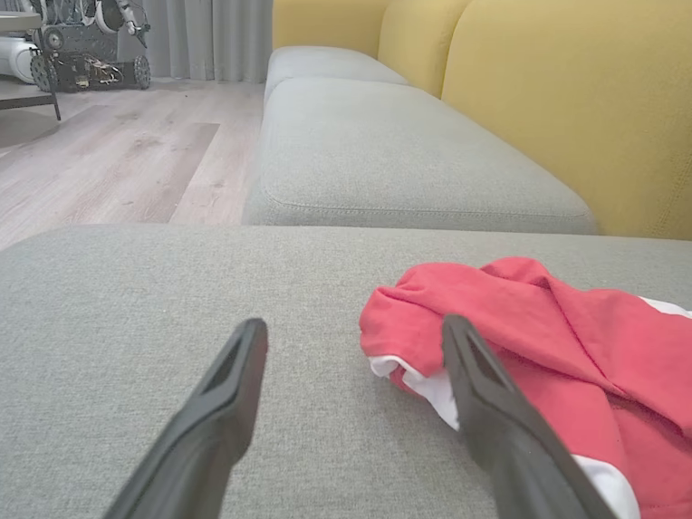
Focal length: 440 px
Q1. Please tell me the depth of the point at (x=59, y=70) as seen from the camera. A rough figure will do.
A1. 271 cm.

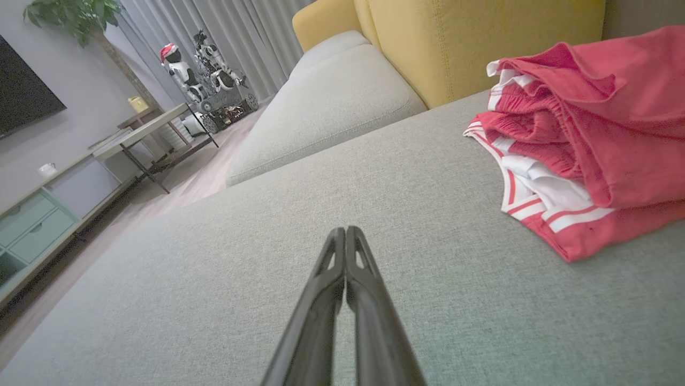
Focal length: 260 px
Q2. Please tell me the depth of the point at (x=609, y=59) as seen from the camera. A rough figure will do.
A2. 18 cm.

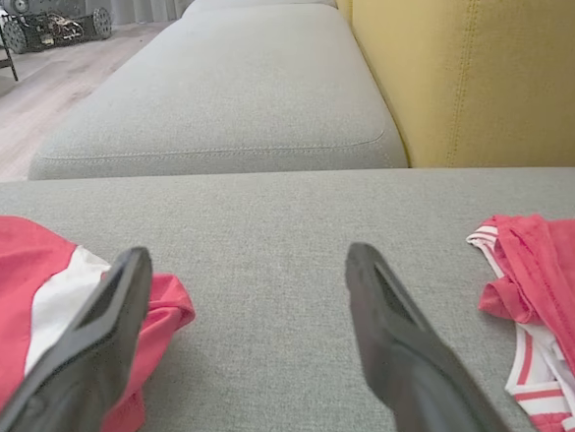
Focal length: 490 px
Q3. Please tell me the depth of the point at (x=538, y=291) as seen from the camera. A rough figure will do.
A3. 28 cm.

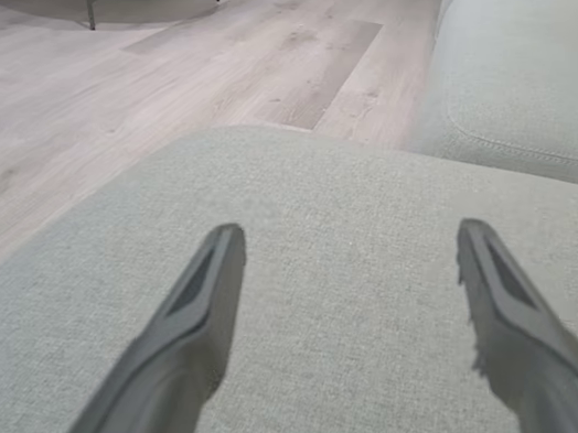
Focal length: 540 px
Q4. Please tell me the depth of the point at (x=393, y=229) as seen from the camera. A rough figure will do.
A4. 36 cm.

